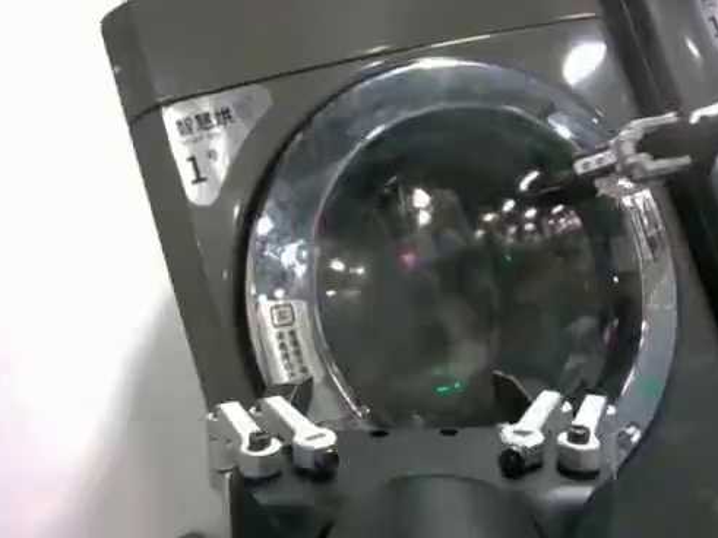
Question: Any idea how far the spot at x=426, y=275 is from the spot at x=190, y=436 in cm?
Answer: about 107.6 cm

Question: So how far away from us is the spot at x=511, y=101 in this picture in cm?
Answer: about 58.7 cm

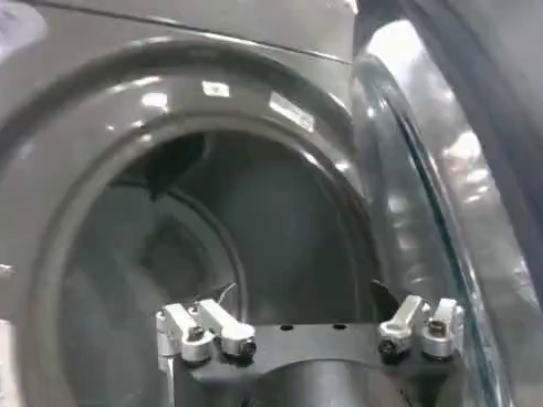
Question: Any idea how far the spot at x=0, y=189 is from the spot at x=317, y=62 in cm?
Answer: about 46.1 cm

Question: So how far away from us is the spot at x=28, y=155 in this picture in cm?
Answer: about 30.7 cm

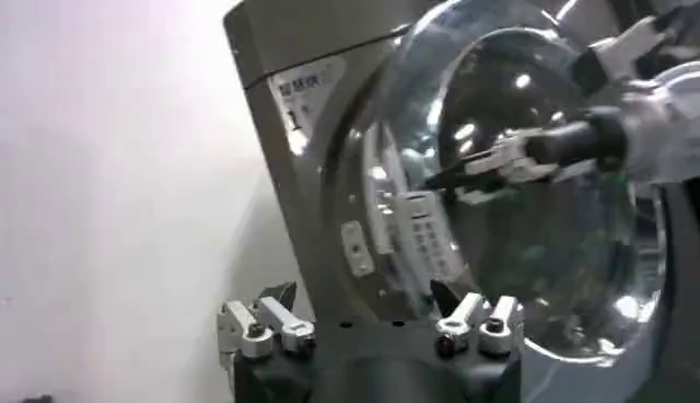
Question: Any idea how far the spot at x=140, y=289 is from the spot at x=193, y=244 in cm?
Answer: about 27.0 cm

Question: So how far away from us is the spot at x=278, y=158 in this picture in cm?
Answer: about 61.1 cm

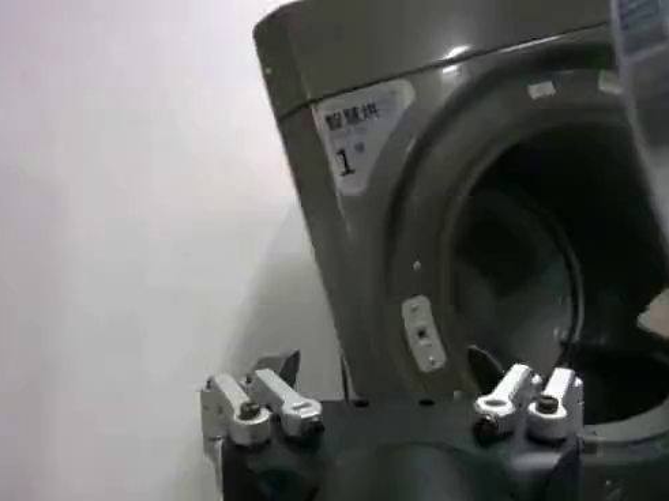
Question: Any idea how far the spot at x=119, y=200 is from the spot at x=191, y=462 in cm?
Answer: about 86.6 cm

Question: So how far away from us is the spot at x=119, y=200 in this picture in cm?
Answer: about 152.0 cm

